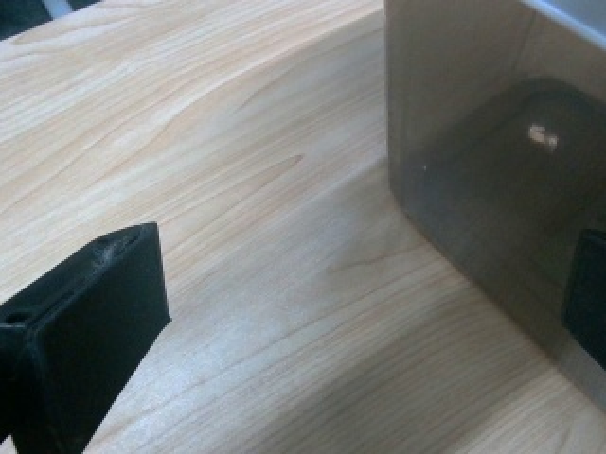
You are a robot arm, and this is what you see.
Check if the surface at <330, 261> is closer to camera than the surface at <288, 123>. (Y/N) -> Y
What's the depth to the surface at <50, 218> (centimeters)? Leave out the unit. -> 19.7
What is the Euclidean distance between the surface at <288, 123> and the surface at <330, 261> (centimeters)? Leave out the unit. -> 8.0
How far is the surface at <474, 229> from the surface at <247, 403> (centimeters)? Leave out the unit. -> 10.2
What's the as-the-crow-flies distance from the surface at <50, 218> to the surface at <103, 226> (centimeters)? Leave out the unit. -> 2.8
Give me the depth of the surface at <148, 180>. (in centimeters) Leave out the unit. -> 20.2
